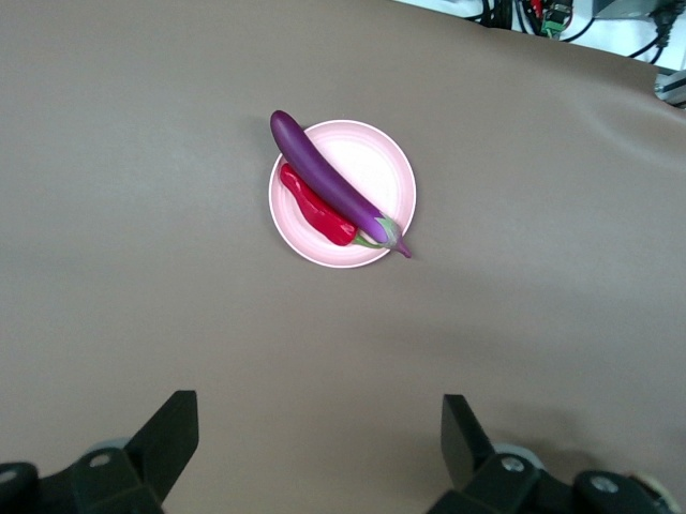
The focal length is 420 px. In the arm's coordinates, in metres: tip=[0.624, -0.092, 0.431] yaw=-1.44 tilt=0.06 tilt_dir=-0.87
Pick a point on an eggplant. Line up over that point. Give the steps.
Eggplant: at (325, 181)
Spot straight below the gripper: (324, 288)
Offset right in the picture ≈ 0.004 m
Offset up in the picture ≈ 0.143 m
Picture right, in the arm's axes = (cos(yaw), sin(yaw)) = (cos(-1.44), sin(-1.44)) = (0.130, -0.991)
Picture up, in the arm's axes = (-sin(yaw), cos(yaw)) = (0.991, 0.130)
Move = offset right * picture right + offset up * picture up = 0.004 * (0.130, -0.991) + 0.143 * (0.991, 0.130) = (0.142, 0.015) m
Goal = tip + move = (0.624, -0.092) + (0.142, 0.015) = (0.766, -0.077) m
Distance to move = sqrt(0.142^2 + 0.015^2) = 0.143 m
Lined up already (within 0.02 m)? 0.143 >= 0.02, so no
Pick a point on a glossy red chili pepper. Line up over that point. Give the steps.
Glossy red chili pepper: at (325, 220)
Spot straight below the gripper: (324, 288)
Offset right in the picture ≈ 0.003 m
Offset up in the picture ≈ 0.096 m
Picture right, in the arm's axes = (cos(yaw), sin(yaw)) = (cos(-1.44), sin(-1.44)) = (0.130, -0.991)
Picture up, in the arm's axes = (-sin(yaw), cos(yaw)) = (0.991, 0.130)
Move = offset right * picture right + offset up * picture up = 0.003 * (0.130, -0.991) + 0.096 * (0.991, 0.130) = (0.096, 0.010) m
Goal = tip + move = (0.624, -0.092) + (0.096, 0.010) = (0.720, -0.082) m
Distance to move = sqrt(0.096^2 + 0.010^2) = 0.097 m
Lined up already (within 0.02 m)? 0.097 >= 0.02, so no
